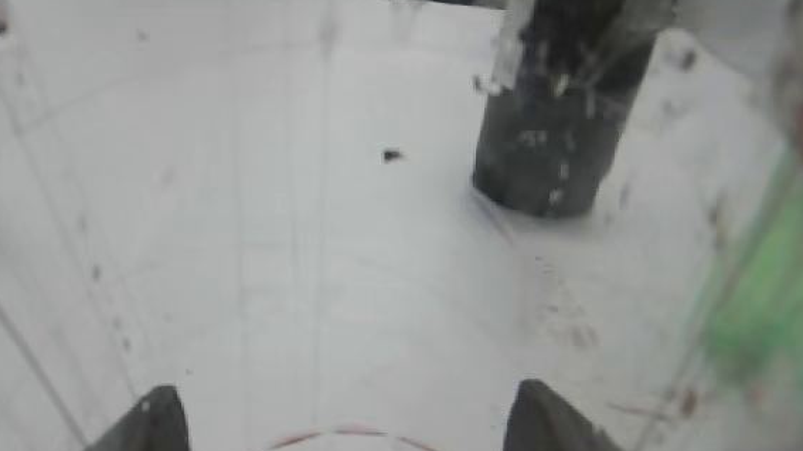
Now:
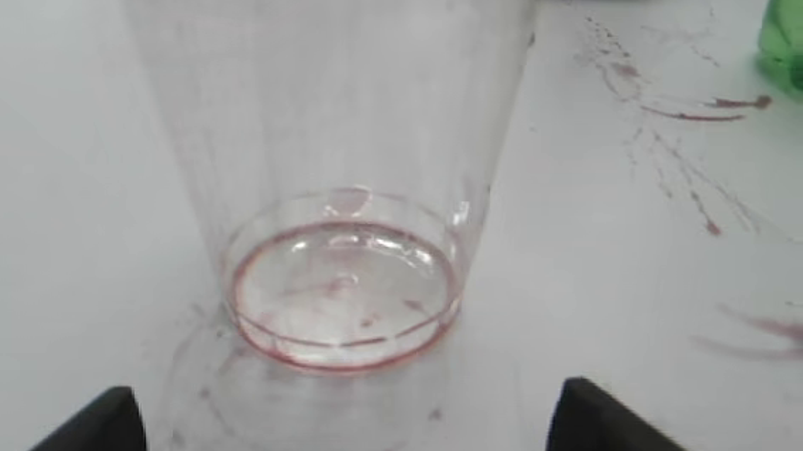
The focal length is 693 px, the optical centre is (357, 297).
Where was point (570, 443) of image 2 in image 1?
on the gripper
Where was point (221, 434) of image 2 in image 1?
out of view
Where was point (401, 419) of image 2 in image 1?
out of view
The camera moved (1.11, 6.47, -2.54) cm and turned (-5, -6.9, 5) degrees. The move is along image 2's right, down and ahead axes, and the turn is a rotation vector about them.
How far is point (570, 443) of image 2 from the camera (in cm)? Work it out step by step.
Match in image 1: it moves with the camera, so can't triangulate
Estimated depth ≈ 11.2 cm
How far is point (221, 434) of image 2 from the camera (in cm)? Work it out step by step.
Match in image 1: out of view, so can't triangulate
Estimated depth ≈ 13.1 cm
